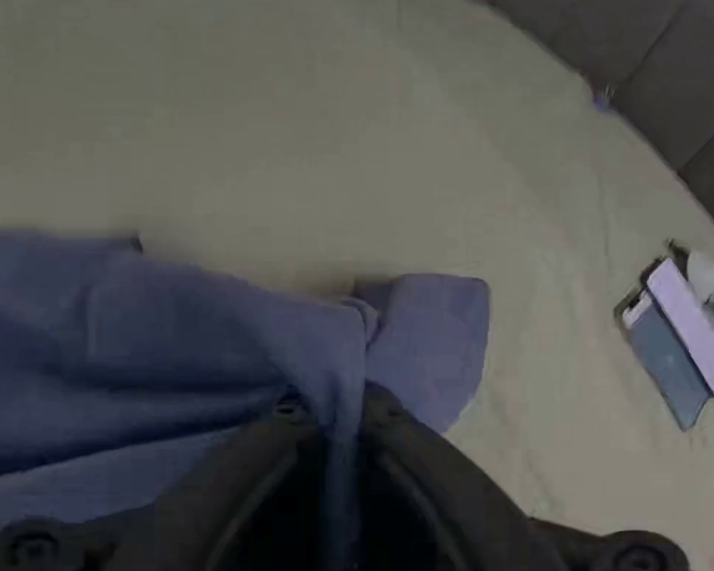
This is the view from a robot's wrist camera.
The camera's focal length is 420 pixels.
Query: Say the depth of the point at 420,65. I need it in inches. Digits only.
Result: 17.9
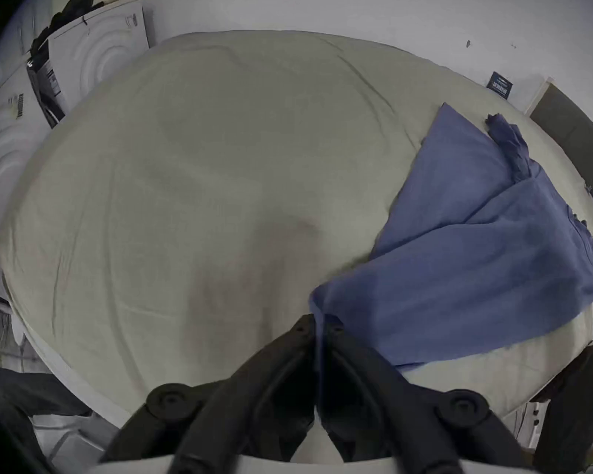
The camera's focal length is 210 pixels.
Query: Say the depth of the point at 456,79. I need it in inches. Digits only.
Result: 18.4
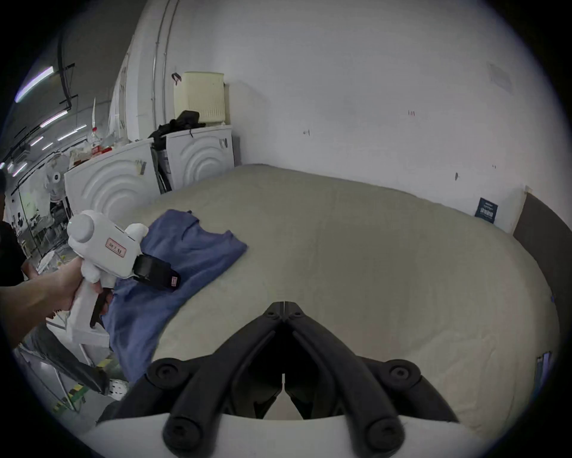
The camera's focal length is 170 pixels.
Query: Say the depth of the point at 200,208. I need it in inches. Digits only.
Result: 22.6
